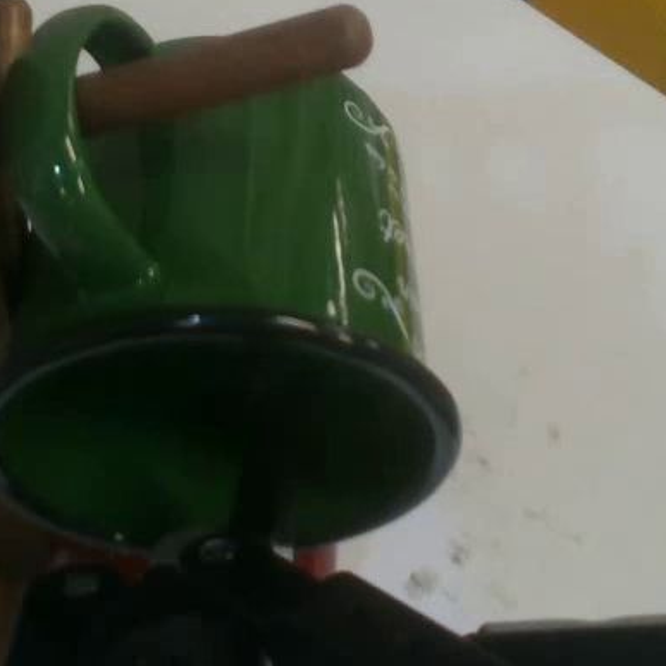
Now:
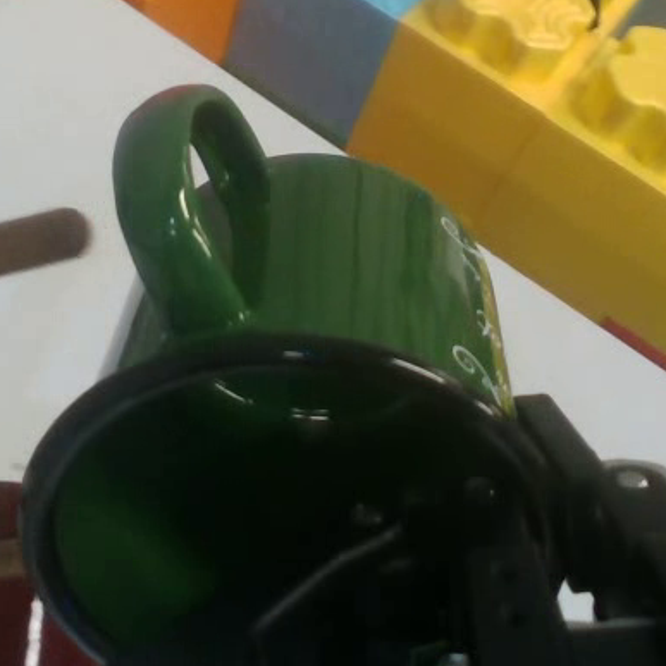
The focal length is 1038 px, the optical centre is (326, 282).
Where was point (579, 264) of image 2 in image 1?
out of view
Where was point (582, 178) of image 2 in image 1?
out of view
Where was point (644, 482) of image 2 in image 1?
on the gripper
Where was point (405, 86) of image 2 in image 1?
out of view
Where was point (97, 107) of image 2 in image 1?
out of view
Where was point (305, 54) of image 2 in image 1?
out of view
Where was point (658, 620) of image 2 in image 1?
on the gripper
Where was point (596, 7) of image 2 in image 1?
out of view
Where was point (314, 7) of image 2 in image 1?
out of view
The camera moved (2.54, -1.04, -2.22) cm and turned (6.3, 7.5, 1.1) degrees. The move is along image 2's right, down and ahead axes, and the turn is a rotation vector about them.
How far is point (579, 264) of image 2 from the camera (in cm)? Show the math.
Same point in image 1: out of view, so can't triangulate
Depth ≈ 94.8 cm
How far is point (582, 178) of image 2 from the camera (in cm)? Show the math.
Same point in image 1: out of view, so can't triangulate
Depth ≈ 88.7 cm
